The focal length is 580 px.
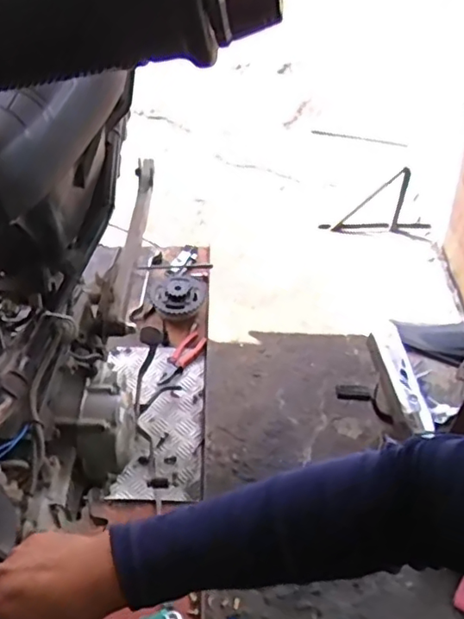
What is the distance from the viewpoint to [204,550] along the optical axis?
1.329 ft

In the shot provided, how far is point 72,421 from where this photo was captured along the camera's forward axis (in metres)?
0.81

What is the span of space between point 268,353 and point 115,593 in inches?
61.78

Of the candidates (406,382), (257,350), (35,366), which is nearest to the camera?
(35,366)

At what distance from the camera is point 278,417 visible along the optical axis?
1753 millimetres

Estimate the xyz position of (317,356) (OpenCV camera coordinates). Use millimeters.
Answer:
(283, 159, 1955)

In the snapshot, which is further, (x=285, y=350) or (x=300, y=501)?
(x=285, y=350)

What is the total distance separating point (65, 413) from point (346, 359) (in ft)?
4.25

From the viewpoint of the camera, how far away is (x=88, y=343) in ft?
3.24

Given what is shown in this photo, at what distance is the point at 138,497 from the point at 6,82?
1112mm

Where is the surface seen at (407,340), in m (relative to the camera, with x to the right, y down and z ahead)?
(0.578, 0.108, 1.976)

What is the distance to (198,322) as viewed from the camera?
1.44 meters

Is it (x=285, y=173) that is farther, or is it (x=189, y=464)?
(x=285, y=173)

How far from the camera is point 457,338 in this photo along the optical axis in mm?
1958

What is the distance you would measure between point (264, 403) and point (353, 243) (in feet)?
2.94

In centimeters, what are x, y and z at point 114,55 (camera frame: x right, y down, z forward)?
(-2.4, -5.1, 12.1)

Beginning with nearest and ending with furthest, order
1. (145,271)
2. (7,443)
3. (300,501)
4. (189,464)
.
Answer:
(300,501) → (7,443) → (189,464) → (145,271)

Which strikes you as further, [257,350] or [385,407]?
[257,350]

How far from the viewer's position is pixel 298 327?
210.1 cm

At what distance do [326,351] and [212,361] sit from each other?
387 mm

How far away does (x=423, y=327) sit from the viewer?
1999 millimetres

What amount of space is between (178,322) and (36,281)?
650 mm

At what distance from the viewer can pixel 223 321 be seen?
2.03 meters
